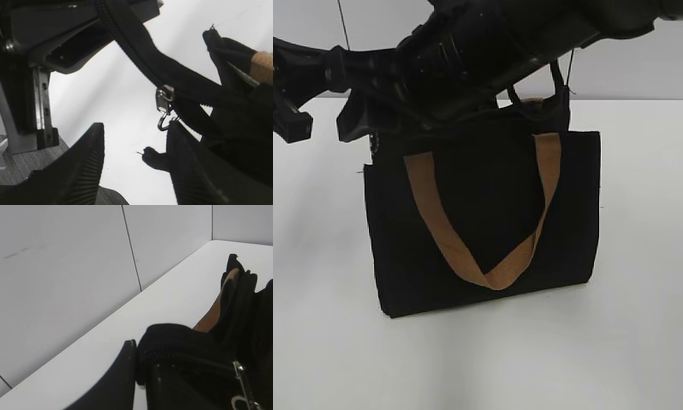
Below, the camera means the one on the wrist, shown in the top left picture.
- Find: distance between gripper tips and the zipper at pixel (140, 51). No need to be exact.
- 5 centimetres
